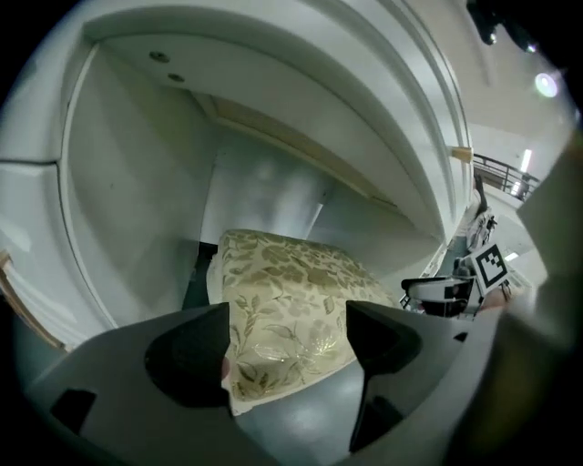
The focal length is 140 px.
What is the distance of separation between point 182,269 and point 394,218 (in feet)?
2.446

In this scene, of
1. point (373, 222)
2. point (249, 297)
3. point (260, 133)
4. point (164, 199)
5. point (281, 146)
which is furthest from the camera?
point (373, 222)

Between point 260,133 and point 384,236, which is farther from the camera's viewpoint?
point 384,236

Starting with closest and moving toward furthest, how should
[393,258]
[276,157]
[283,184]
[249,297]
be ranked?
1. [249,297]
2. [393,258]
3. [276,157]
4. [283,184]

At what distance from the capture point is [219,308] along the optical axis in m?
0.065

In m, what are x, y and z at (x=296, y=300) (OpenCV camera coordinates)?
(0.008, 0.074, 0.144)

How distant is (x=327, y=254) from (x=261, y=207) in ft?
1.571

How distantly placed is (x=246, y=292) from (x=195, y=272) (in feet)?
2.053

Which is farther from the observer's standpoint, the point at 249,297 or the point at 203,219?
the point at 203,219

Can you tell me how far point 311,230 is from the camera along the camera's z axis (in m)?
0.809

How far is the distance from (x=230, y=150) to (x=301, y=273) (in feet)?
1.858

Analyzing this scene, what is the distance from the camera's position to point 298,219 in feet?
2.508

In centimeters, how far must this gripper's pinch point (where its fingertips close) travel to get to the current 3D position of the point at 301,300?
4.2

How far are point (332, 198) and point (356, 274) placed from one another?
526 millimetres

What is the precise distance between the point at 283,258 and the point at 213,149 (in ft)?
1.554

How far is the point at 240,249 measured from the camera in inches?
7.56

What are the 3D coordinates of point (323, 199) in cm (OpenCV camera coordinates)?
(18.9, -19.2, 73.8)

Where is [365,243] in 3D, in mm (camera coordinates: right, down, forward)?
(284, 35, 475)

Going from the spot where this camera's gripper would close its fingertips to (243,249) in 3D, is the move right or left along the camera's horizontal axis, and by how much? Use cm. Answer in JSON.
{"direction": "left", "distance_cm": 7.5}

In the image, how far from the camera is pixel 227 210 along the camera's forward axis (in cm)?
62.3

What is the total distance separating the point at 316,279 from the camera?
18.6 cm

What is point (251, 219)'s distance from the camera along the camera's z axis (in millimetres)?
685

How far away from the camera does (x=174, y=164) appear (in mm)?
185

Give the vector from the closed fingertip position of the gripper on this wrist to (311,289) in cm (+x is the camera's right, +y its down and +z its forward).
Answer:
(2.0, 1.7, 5.5)

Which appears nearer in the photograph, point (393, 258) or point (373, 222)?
point (393, 258)

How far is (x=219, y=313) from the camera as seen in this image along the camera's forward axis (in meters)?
0.065

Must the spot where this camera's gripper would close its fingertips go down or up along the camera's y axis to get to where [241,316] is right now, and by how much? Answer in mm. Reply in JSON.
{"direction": "down", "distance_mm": 24}
